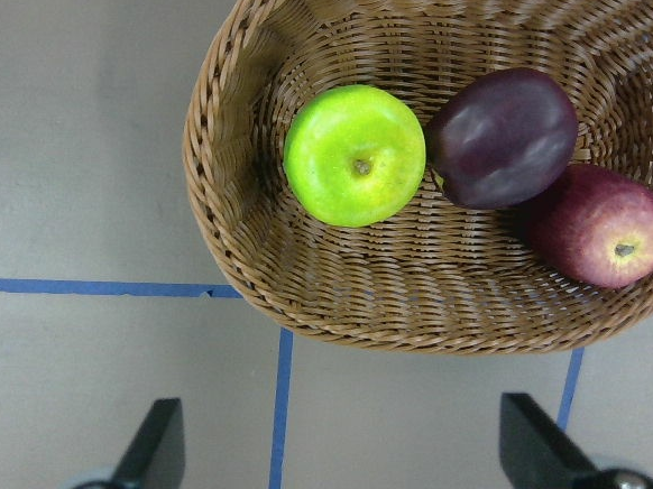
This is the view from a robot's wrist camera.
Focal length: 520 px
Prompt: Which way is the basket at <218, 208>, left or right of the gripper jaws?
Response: Aligning the TCP with the basket at <218, 208> requires a shift to the left.

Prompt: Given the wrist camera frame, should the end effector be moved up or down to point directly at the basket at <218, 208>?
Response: From the wrist cam's viewpoint, getting the tool on the basket at <218, 208> means going up.

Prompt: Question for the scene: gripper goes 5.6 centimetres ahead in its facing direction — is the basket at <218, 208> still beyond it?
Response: yes

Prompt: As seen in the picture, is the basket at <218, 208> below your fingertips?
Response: No.

